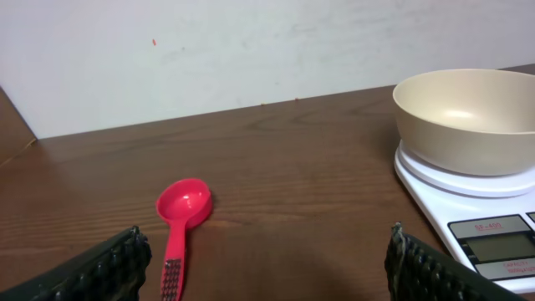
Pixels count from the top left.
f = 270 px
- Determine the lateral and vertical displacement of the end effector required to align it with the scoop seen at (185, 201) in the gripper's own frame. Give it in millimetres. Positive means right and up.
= (-111, -145)
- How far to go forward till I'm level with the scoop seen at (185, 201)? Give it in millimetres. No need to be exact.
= 221
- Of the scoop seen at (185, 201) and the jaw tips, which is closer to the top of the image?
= the scoop seen at (185, 201)
